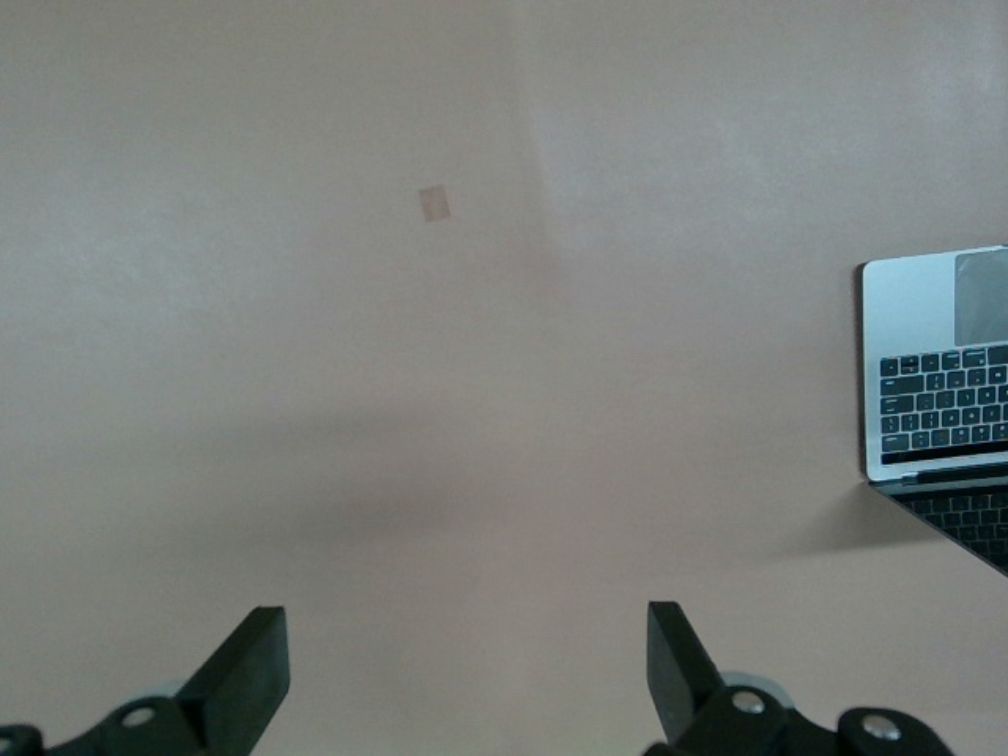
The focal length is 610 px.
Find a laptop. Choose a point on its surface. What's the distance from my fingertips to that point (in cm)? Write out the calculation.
Where the fingertips would meet: at (470, 615), depth ≈ 16.4 cm
Laptop: at (933, 307), depth ≈ 55.3 cm
Ahead = object depth − fingertip depth = 55.3 − 16.4 = 38.9 cm
Right of the fingertips ≈ 39.8 cm
Down from the fingertips ≈ -13.3 cm
Distance = √(ahead² + right² + down²) = √(38.9² + 39.8² + (-13.3)²) = 57.2 cm
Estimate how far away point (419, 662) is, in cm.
63.2
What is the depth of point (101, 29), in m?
0.533
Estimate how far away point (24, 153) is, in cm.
55.3
